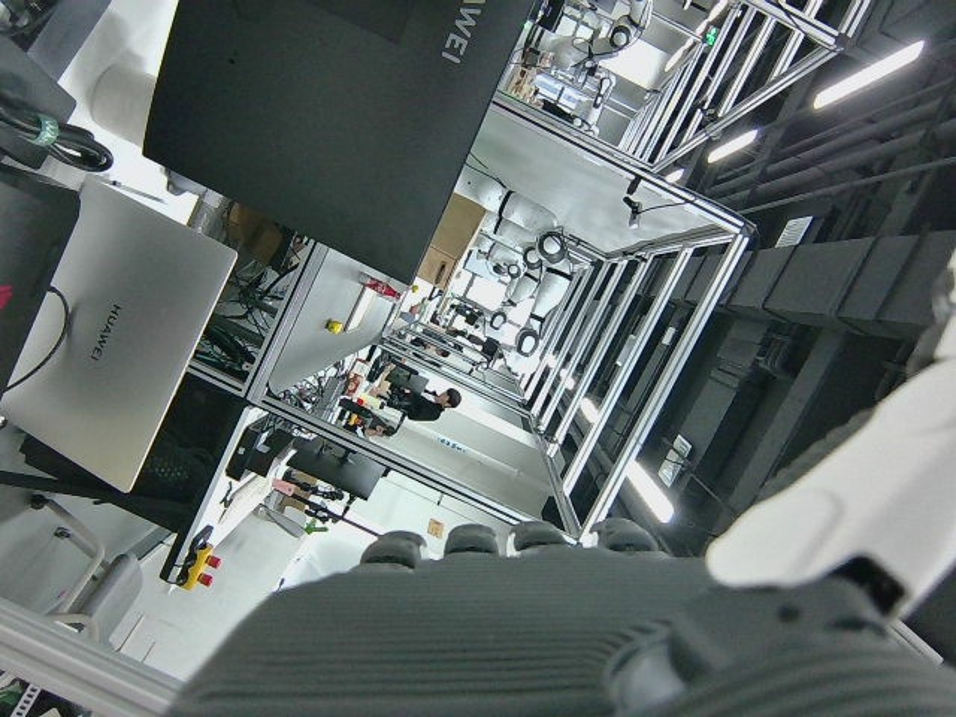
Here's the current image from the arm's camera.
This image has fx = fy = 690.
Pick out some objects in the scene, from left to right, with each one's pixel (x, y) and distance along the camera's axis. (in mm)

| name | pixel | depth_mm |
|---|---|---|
| black laptop | [39, 214] | 699 |
| coiled black cable | [72, 145] | 661 |
| aluminum frame | [72, 666] | 486 |
| silver laptop | [141, 287] | 812 |
| black monitor | [351, 126] | 673 |

